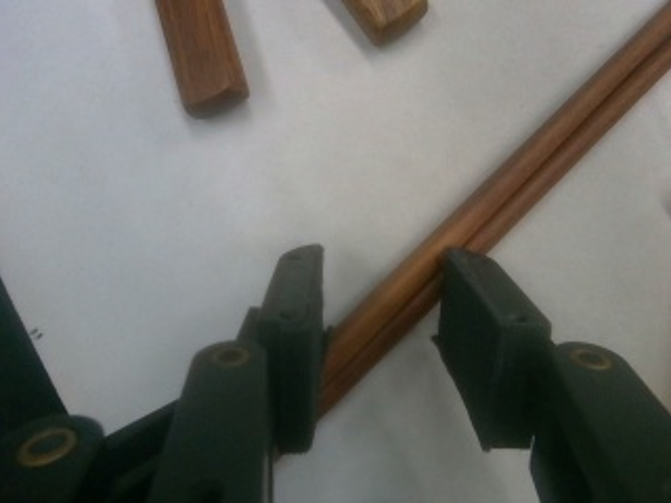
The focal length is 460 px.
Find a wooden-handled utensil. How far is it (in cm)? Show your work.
Pixel: (206, 68)
Edges: (173, 61), (234, 45)
Span in the image = √((234 − 173)² + (61 − 45)²) = 63 px
Real span ≈ 1.5 cm
Distance = focal length × real span / span in the image = 460 × 1.5 / 63 = 11.0 cm
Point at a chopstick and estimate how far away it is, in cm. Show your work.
Pixel: (401, 298)
Edges: (494, 173), (529, 208)
Span in the image = √((529 − 494)² + (208 − 173)²) = 49 px
Real span ≈ 1.3 cm
Distance = focal length × real span / span in the image = 460 × 1.3 / 49 = 12.2 cm
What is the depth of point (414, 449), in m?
0.11
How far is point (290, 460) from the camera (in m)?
0.11
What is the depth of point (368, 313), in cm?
11.2
